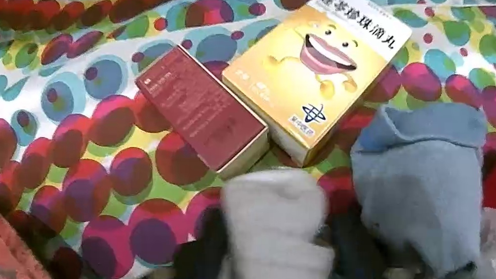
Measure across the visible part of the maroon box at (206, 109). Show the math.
True size: about 2.8 cm
Opposite edges: (181, 135), (227, 88)
Size in the image = sqrt((227 - 181)^2 + (135 - 88)^2) = 66 px
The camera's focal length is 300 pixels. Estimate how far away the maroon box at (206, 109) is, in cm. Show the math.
Depth = focal length * true size / size in the image = 300 * 2.8 / 66 = 12.7 cm
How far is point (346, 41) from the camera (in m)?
0.13
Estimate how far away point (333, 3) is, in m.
0.14
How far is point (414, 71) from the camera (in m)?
0.16
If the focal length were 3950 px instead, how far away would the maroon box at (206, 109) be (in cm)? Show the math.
Depth = focal length * true size / size in the image = 3950 * 2.8 / 66 = 167.6 cm
